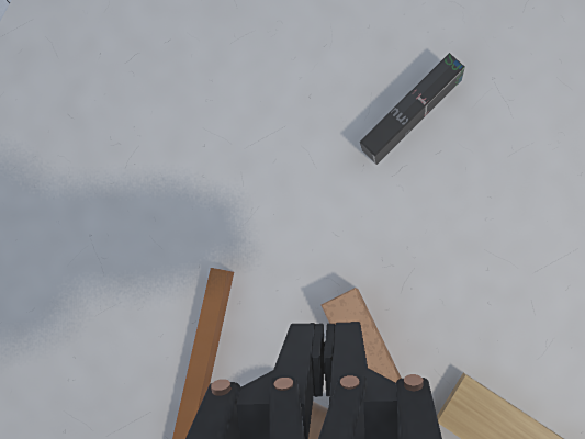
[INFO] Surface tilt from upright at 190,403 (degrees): 90 degrees
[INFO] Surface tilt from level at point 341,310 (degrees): 0 degrees
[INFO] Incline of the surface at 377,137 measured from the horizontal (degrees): 0 degrees
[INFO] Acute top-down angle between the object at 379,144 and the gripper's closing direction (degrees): 43 degrees
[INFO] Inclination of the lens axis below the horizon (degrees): 77 degrees
